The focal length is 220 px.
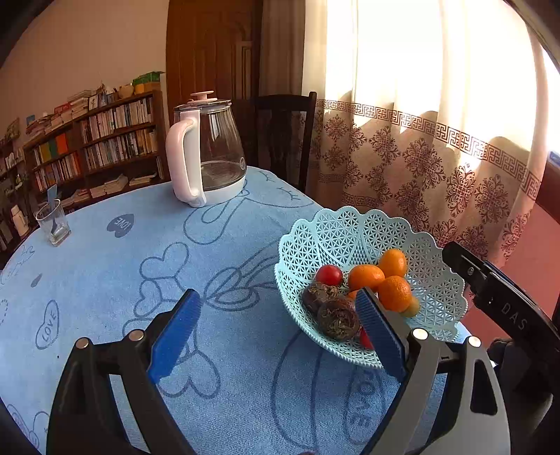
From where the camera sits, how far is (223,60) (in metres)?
1.386

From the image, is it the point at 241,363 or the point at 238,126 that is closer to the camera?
the point at 241,363

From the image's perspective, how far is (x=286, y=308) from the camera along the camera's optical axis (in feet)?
0.506

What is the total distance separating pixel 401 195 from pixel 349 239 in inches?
22.34

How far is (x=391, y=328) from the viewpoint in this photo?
0.072 metres

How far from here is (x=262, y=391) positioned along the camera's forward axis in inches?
5.65

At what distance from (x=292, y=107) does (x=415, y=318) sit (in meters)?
1.137

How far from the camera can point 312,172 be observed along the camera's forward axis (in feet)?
4.016

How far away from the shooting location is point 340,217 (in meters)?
0.278

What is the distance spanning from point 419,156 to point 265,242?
2.133ft

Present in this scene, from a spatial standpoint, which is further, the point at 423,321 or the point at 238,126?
the point at 238,126

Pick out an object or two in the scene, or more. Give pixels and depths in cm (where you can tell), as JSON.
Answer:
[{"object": "drinking glass", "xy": [53, 222]}, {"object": "fruit basket", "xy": [350, 228], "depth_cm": 28.1}, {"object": "blue towel-covered table", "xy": [140, 245], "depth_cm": 28.3}, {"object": "glass kettle", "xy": [207, 151]}]

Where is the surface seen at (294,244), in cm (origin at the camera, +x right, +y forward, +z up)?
(1.8, 23.9, -1.6)

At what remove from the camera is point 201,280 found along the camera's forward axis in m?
0.241

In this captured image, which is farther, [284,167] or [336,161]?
[284,167]

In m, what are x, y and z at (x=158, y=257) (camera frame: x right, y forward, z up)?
(-0.165, 0.263, -0.037)

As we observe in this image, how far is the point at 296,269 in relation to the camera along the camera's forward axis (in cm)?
23.0
